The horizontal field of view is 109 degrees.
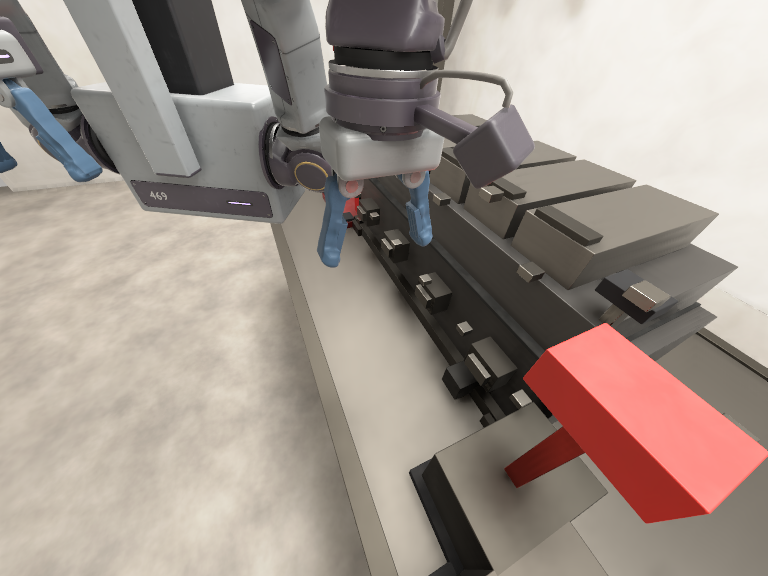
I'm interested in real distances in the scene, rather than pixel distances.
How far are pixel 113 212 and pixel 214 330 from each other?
2.237m

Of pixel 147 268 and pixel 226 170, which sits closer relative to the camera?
pixel 226 170

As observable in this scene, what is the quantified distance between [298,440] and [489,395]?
1109mm

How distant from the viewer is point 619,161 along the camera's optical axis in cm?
233.9

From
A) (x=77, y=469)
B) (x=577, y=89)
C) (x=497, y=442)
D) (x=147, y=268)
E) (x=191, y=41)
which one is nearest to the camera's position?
(x=191, y=41)

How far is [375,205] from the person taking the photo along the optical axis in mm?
1173

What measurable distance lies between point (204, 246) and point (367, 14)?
2.950m

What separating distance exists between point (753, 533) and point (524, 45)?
381.4 cm

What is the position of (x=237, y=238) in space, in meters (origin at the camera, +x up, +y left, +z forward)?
(0.482, 1.428, 2.666)

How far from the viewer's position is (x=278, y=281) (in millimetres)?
2268

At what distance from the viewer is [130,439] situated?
54.85 inches

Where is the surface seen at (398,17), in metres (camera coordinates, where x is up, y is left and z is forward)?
(0.125, -0.007, 0.126)

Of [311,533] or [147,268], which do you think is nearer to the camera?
[311,533]

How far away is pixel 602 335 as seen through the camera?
0.330 m

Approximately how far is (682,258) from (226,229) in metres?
3.168

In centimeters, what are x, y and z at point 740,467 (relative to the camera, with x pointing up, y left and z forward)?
(-15.4, -30.5, 23.4)

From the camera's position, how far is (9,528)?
1139 millimetres

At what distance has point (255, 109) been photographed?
415 mm

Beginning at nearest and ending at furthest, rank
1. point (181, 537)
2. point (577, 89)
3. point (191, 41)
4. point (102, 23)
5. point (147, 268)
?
point (102, 23) < point (191, 41) < point (181, 537) < point (147, 268) < point (577, 89)

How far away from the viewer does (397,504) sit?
2.051 ft

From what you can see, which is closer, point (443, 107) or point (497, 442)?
point (497, 442)

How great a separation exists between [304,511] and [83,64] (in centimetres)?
439.3

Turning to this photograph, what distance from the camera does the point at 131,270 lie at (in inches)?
89.51
